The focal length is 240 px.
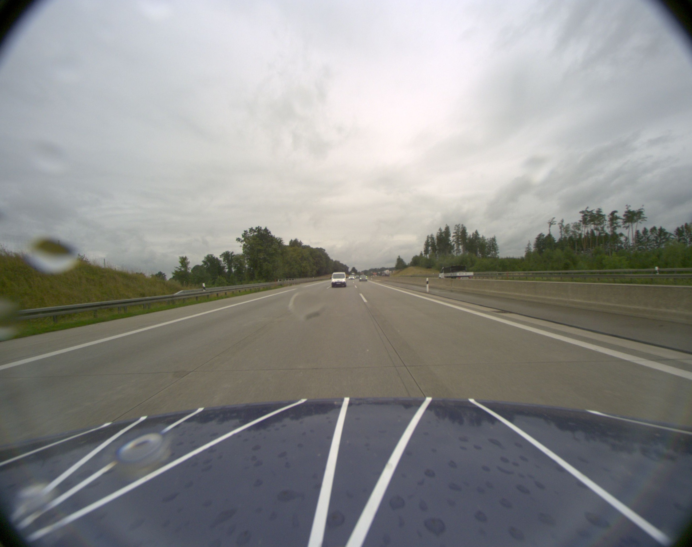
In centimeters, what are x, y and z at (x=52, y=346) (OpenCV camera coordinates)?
(-790, 187, 651)

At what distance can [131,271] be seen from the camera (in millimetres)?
18136

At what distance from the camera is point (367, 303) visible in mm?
13542

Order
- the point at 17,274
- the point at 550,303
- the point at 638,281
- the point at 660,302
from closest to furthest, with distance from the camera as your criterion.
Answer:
the point at 660,302
the point at 550,303
the point at 17,274
the point at 638,281

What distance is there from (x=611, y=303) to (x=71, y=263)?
27312mm

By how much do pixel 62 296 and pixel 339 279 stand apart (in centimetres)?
2247

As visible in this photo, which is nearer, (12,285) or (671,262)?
(12,285)

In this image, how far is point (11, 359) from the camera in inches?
216

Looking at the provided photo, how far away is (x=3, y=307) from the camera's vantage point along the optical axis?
10.0 m

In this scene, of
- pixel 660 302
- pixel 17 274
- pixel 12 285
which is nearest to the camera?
pixel 660 302

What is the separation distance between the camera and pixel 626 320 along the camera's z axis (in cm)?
699

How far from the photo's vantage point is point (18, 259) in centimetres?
1305

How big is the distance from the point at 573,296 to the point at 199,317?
14.9 m

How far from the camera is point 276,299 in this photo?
17.5 m

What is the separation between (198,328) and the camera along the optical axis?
8.18m

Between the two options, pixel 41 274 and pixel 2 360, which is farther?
pixel 41 274

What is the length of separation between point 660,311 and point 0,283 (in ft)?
80.5

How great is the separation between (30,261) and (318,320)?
17351 millimetres

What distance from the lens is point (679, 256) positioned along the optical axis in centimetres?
6791

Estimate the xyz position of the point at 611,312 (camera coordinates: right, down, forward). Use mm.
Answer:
(8122, 1125, 7473)

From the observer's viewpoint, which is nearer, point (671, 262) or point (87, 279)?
point (87, 279)

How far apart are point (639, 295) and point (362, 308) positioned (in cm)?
905

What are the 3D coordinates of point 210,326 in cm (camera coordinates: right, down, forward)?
(-478, 176, 850)
